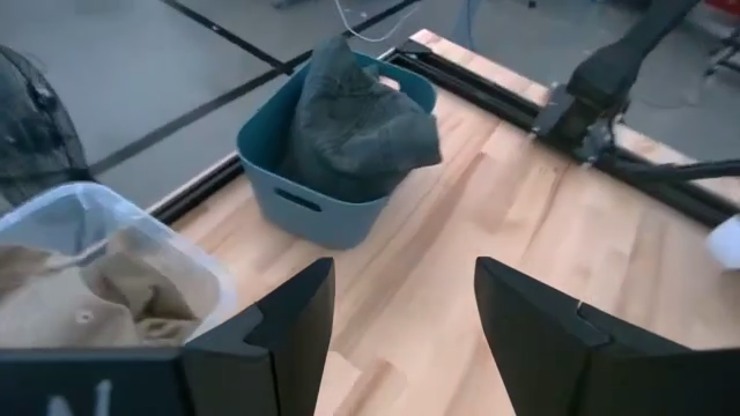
Tell me whether the jaws would still fall short of the teal bin at (332, 221) once pushed 20 centimetres along their axis.
Yep
Give the horizontal offset in the image from the fingertips to the teal bin at (332, 221).
Left: 5.7 centimetres
